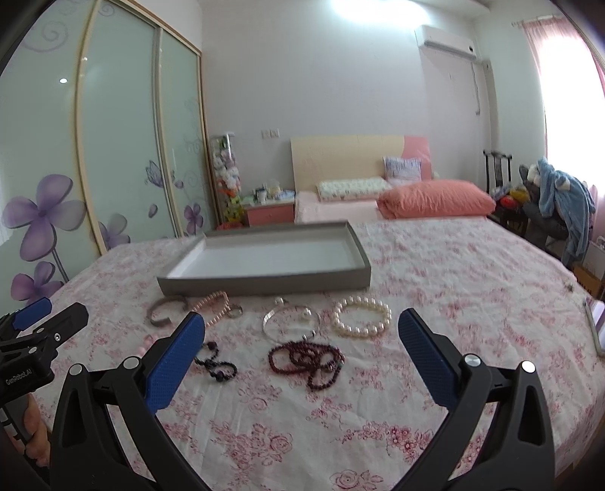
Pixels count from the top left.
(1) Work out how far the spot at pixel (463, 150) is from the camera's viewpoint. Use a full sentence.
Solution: The spot at pixel (463, 150) lies at roughly 2157 millimeters from the camera.
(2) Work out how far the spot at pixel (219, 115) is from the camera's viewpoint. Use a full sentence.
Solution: The spot at pixel (219, 115) lies at roughly 2066 millimeters from the camera.
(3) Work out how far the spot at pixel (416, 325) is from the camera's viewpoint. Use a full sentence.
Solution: The spot at pixel (416, 325) lies at roughly 86 millimeters from the camera.
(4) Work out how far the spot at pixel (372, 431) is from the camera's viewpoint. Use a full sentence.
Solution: The spot at pixel (372, 431) lies at roughly 131 millimeters from the camera.
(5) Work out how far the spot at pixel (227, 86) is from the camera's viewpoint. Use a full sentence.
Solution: The spot at pixel (227, 86) lies at roughly 1941 millimeters from the camera.
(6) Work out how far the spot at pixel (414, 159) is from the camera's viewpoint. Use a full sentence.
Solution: The spot at pixel (414, 159) lies at roughly 2137 millimeters from the camera.
